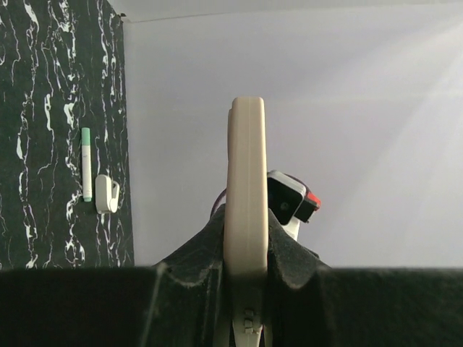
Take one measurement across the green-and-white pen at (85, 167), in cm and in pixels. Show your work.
Physical span: about 12.4 cm
Edges: (84, 127), (87, 201)
Span in the image = sqrt((87 - 84)^2 + (201 - 127)^2) = 74 px
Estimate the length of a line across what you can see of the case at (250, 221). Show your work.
Physical span: about 1.3 cm
Edges: (224, 221), (268, 221)
Span in the image = 268 - 224 = 44 px
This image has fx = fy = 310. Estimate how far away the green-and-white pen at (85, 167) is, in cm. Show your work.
Distance from the camera = focal length * physical span / span in the image = 310 * 12.4 / 74 = 51.9 cm
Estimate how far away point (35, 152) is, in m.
0.397
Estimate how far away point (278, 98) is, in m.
0.779
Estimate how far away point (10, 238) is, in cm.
34.6
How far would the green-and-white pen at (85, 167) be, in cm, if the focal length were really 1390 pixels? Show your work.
Distance from the camera = focal length * physical span / span in the image = 1390 * 12.4 / 74 = 232.9 cm
